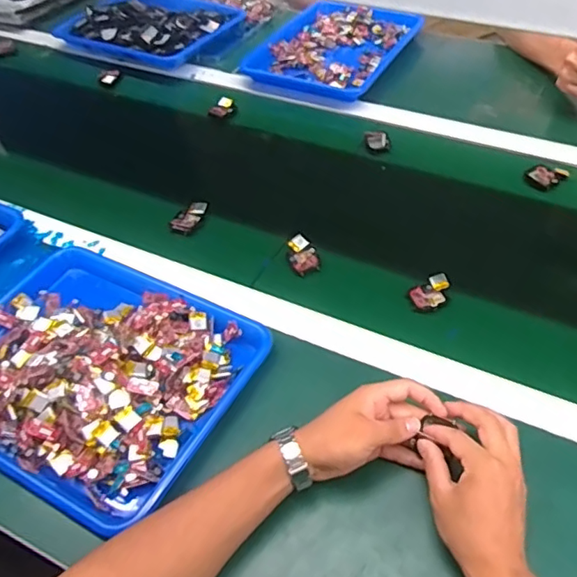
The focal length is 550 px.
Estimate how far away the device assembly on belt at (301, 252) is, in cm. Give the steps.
Opposite edges: (294, 234), (313, 272)
Physical size ≈ 5.5 cm
Size in the image = √((313 − 294)² + (272 − 234)²) = 42 px
Distance = focal length × physical size ÷ size in the image = 550 × 5.5 ÷ 42 = 72.0 cm
